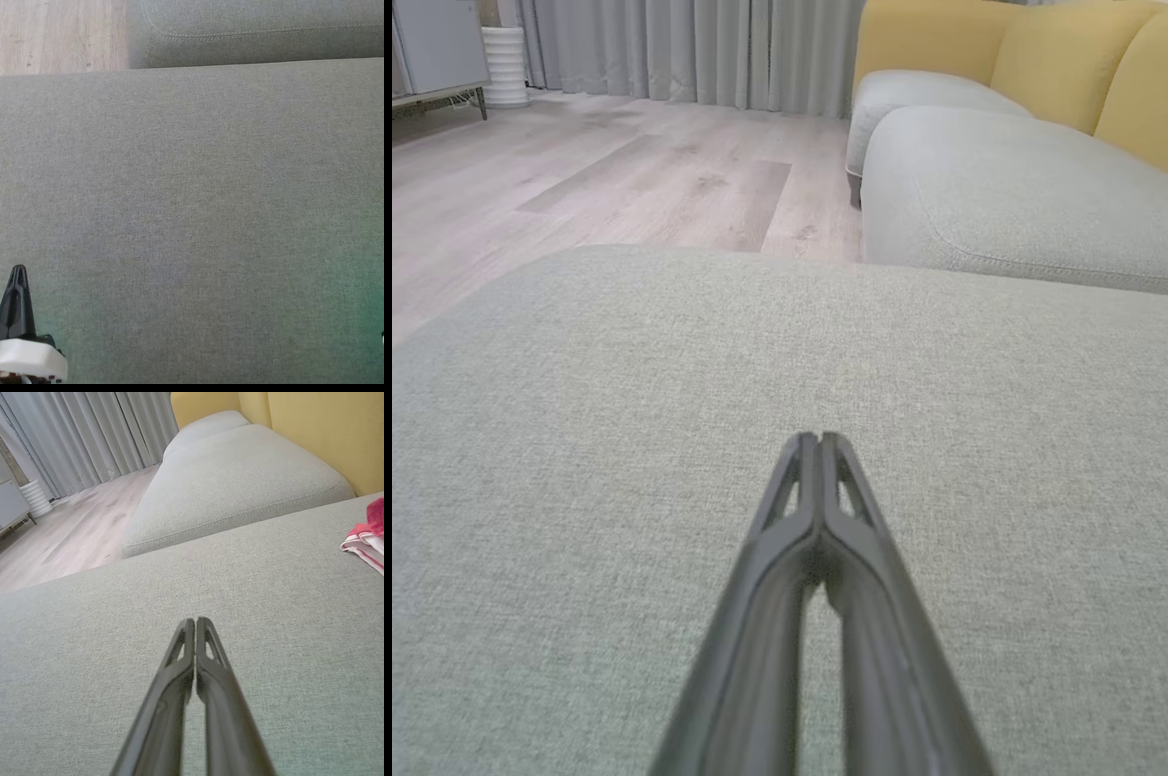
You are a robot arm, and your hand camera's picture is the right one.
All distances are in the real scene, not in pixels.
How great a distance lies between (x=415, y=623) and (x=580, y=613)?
1.90 inches

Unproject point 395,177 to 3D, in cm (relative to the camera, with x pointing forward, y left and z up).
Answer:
(174.4, 121.9, 67.0)

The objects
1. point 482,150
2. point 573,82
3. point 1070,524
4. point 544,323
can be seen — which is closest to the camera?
point 1070,524

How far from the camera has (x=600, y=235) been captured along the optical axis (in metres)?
1.43

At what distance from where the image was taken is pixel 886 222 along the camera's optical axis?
86.6 cm

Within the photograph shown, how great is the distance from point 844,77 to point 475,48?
1.94m

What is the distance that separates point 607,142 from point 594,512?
2441 mm

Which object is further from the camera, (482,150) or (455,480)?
(482,150)

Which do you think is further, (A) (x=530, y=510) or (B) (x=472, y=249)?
(B) (x=472, y=249)

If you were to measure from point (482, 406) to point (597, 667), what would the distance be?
146 mm

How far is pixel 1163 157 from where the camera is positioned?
1.06 m

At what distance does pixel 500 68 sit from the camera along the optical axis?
264.9cm

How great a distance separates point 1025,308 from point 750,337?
189mm

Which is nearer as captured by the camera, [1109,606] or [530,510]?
[1109,606]

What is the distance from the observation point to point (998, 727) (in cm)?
13.5

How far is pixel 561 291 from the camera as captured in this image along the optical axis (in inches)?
13.91

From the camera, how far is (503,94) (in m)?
2.72

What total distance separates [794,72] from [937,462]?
354.5 cm

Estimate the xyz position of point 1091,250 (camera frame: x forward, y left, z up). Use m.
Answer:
(0.560, -0.343, 0.152)

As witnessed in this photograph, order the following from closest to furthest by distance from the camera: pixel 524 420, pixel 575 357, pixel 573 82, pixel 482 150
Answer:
1. pixel 524 420
2. pixel 575 357
3. pixel 482 150
4. pixel 573 82

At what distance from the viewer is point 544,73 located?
3.30 meters

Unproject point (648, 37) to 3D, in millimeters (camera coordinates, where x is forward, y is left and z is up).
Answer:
(3167, 766, 2046)

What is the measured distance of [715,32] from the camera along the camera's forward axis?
10.247ft
